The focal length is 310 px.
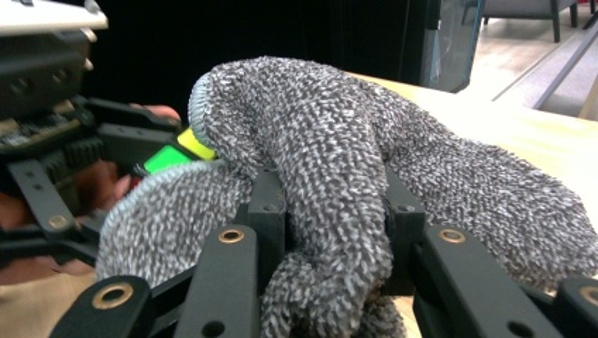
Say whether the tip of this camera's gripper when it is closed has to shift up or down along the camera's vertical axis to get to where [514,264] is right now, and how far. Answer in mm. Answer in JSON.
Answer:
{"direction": "down", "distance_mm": 20}

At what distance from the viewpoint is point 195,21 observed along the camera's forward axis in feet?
3.326

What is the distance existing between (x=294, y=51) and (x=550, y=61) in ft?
6.169

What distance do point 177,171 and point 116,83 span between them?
95.3 centimetres

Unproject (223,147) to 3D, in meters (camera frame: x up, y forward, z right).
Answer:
(0.007, 0.096, -0.023)

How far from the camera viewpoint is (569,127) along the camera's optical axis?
0.369m

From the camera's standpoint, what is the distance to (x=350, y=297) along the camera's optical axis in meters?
0.064

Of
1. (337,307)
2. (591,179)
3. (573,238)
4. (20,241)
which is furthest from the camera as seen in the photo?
(591,179)

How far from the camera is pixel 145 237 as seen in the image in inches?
3.47

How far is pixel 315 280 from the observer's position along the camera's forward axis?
6.8cm

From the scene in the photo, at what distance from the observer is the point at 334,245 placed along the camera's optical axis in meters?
0.069

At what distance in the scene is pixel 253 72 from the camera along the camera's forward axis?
104 millimetres

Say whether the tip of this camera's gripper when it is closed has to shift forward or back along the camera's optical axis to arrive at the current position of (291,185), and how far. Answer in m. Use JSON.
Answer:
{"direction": "back", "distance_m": 0.032}

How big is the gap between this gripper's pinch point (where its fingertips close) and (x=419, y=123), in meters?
0.047

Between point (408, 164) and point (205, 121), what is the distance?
72 mm

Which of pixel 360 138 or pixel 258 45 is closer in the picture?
pixel 360 138

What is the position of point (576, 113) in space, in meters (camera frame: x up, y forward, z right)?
(0.259, 1.423, 1.299)

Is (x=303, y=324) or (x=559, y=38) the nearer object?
(x=303, y=324)

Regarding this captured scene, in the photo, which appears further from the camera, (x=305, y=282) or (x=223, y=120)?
(x=223, y=120)

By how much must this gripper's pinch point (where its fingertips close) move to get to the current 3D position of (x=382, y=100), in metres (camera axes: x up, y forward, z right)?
(0.032, 0.003, 0.023)

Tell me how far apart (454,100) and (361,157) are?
1.492 feet

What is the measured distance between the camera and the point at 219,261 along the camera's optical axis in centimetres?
6.2

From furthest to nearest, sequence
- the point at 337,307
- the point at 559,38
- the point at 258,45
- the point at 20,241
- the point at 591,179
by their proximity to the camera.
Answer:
the point at 559,38, the point at 258,45, the point at 591,179, the point at 20,241, the point at 337,307

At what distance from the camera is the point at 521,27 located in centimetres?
278.4

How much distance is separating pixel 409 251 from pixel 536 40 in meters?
3.216

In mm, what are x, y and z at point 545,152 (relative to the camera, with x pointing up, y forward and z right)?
(18, 338, 274)

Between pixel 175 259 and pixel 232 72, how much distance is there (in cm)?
6.3
